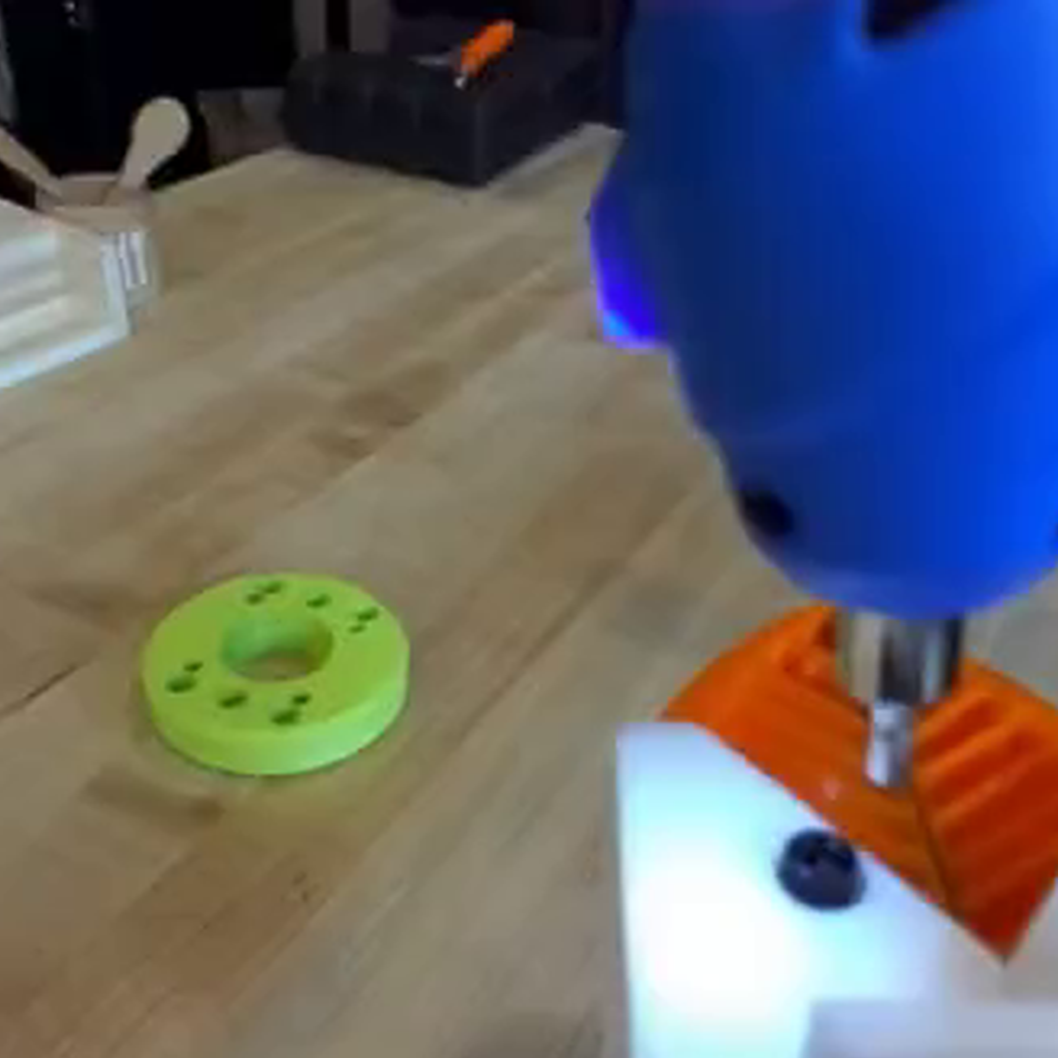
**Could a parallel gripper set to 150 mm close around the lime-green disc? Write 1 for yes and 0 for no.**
1

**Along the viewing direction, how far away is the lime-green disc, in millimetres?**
425 mm

